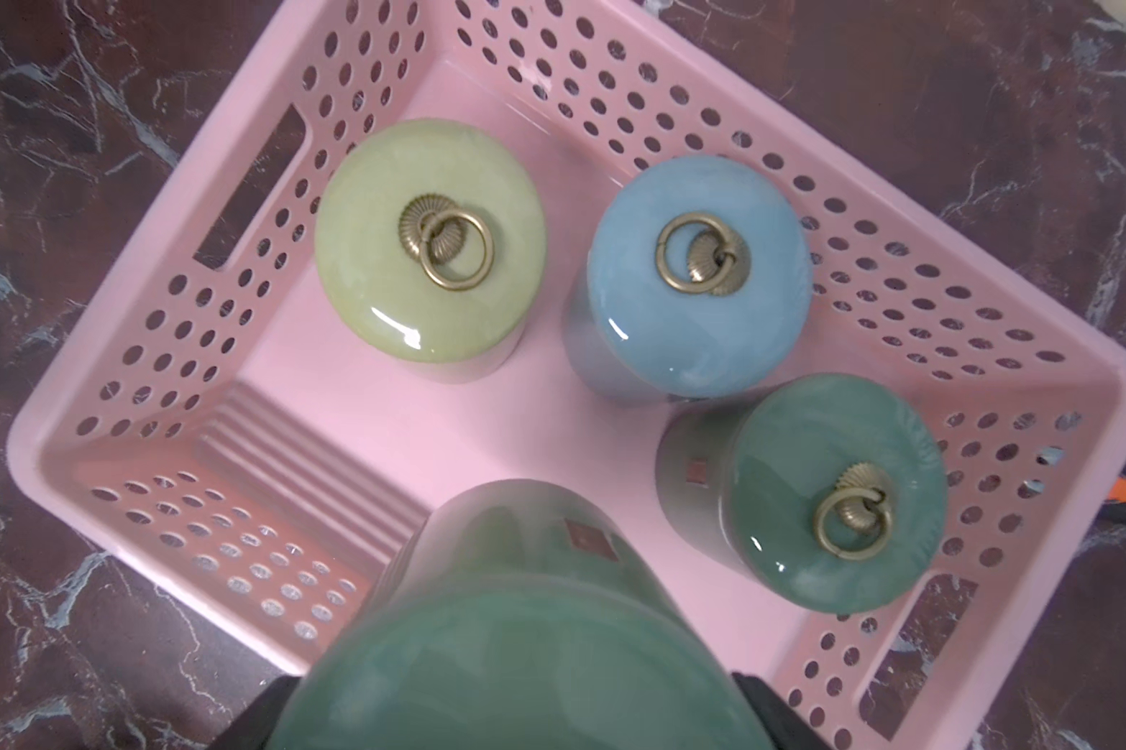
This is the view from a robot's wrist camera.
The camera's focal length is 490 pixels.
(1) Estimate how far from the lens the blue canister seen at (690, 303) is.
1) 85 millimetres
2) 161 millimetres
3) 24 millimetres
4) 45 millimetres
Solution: 2)
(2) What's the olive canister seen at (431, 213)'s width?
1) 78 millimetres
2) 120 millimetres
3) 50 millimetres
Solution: 1)
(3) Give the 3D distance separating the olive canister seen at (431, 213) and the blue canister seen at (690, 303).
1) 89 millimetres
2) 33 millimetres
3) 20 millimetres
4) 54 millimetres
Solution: 1)
